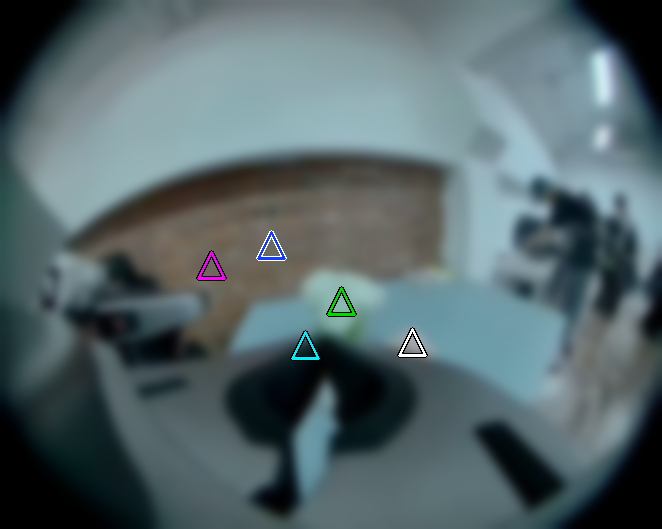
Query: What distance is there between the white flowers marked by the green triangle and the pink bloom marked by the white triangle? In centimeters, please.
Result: Around 24.3 cm.
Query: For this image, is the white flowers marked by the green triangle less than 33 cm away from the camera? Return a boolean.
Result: True
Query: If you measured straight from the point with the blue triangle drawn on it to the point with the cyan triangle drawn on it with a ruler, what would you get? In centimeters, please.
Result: ~70.0 cm
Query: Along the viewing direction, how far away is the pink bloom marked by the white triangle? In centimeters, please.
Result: Looks like 29.8 cm.
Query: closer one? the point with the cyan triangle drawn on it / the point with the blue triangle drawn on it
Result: Pretty sure it's the point with the cyan triangle drawn on it.
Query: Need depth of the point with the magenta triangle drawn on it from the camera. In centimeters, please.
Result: The point with the magenta triangle drawn on it sits about 68.5 cm away.
